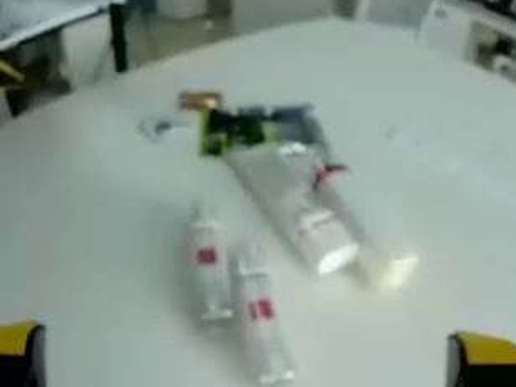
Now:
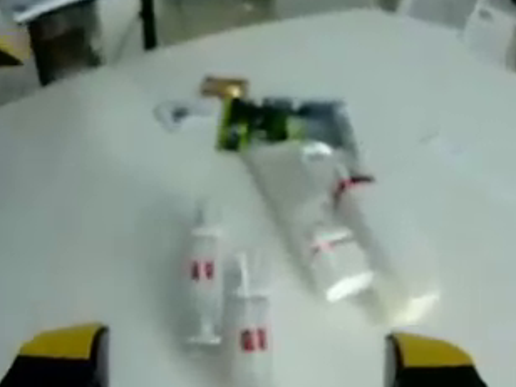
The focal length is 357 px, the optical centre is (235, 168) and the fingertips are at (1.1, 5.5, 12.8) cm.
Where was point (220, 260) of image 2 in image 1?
[221, 247]
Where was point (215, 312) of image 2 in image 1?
[222, 291]
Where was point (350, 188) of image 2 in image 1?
[327, 176]
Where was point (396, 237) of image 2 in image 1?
[373, 216]
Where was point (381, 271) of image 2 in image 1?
[363, 244]
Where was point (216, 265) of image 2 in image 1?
[218, 251]
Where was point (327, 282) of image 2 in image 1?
[316, 257]
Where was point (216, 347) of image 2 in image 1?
[230, 320]
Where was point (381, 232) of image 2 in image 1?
[359, 212]
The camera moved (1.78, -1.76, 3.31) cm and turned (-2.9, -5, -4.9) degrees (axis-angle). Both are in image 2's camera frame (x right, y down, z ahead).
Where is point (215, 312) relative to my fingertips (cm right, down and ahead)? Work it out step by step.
Match in image 1: (222, 291)
Lens distortion: too large to triangulate
Depth ≈ 21.1 cm
Right of the camera ≈ -1.3 cm
Down from the camera ≈ 9.0 cm
Offset = (right, down, depth) - fingertips = (-1.3, 9.0, 21.1) - (1.1, 5.5, 12.8) = (-2.4, 3.5, 8.3) cm
Between the fingers? no
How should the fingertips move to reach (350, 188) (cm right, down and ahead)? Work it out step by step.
Match in image 1: (327, 176)
Lens distortion: small
With the camera's turn undone = (327, 176) rotated by (2.9, 5, 4.9) degrees = (361, 167)
Parallax in y = 167 - 188 = -21 px
Pixels from centre = 167 - 168 = -1 px
Depth = (focal length * move down - pixels from centre * move ahead) / parallax = (357 * (-1.76) - (-1) * 3.31) / (-21) = (-628.32 - (-3.31)) / (-21) = -625.01 / (-21) = 29.8 cm
Right of the camera ≈ 10.0 cm
Down from the camera ≈ 1.7 cm
Offset = (right, down, depth) - fingertips = (10.0, 1.7, 29.8) - (1.1, 5.5, 12.8) = (8.9, -3.8, 17.0) cm
Between the fingers? no
